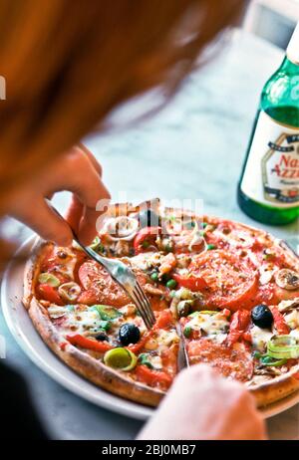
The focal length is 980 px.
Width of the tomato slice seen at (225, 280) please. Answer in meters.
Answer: 0.069m
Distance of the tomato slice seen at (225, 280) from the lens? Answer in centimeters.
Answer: 91.3cm
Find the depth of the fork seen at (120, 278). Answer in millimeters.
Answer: 861mm
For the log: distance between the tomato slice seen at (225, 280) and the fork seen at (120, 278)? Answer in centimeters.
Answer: 11.0cm
